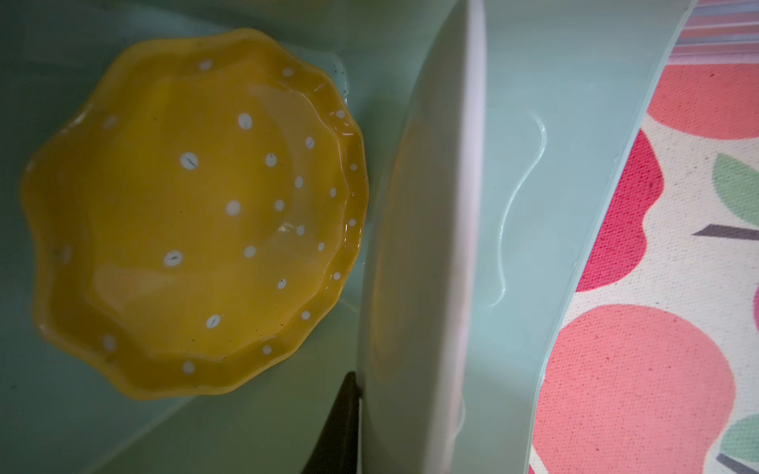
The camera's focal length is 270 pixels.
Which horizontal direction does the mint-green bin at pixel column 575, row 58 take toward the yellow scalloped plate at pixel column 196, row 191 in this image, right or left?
left

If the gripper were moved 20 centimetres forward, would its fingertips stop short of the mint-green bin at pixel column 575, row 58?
no

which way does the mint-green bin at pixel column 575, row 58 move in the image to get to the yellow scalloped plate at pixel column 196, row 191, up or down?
down

